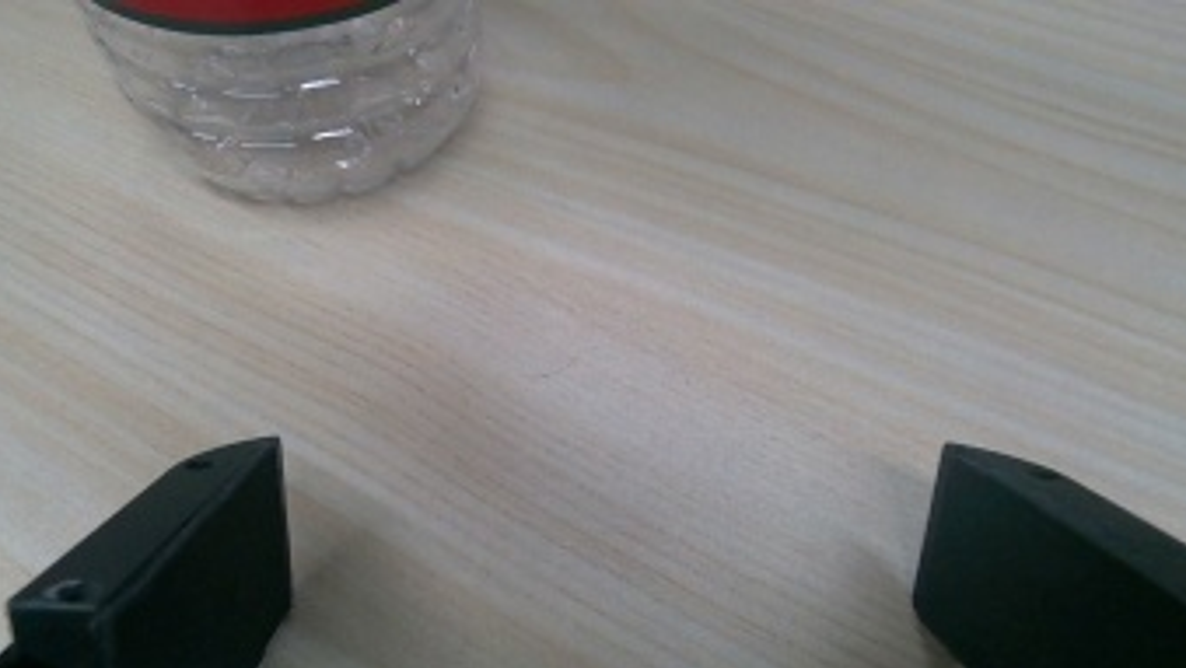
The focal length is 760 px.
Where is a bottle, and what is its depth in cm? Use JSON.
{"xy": [309, 92], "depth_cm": 11.1}
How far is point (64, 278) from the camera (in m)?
0.127
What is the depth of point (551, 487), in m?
0.109
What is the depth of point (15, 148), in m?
0.141
